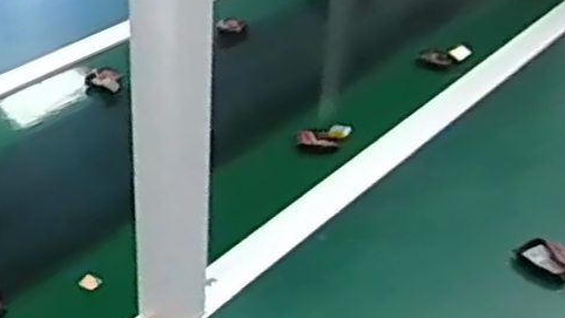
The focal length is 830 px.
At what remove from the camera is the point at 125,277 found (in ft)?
2.246

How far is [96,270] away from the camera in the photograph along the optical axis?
69.7cm

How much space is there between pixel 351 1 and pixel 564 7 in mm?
314

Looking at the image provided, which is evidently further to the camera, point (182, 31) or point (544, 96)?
point (544, 96)

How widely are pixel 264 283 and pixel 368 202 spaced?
0.135 meters

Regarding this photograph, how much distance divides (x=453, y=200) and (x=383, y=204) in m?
0.066

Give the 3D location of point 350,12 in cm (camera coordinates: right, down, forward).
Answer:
(10.9, -24.6, 141.8)

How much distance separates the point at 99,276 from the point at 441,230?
0.296 metres

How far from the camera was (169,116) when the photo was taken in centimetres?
55.7

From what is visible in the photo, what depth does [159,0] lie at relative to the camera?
0.509 m

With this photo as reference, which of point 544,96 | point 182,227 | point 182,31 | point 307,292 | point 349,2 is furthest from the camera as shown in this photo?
point 349,2

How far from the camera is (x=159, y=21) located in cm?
51.8

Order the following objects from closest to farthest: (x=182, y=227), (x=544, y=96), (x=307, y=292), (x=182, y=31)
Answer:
1. (x=182, y=31)
2. (x=182, y=227)
3. (x=307, y=292)
4. (x=544, y=96)

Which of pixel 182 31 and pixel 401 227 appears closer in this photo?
pixel 182 31

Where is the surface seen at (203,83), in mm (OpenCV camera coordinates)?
(-53, -51, 556)

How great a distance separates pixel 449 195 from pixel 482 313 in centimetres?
12.3

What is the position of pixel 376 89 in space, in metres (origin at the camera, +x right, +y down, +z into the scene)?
(0.152, -0.117, 1.431)

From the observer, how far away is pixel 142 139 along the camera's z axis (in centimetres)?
57.3

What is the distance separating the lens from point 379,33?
1449 millimetres

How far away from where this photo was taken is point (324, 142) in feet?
2.887

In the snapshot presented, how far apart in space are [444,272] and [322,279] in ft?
0.341

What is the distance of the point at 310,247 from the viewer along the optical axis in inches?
28.32

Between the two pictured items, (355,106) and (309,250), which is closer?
(309,250)
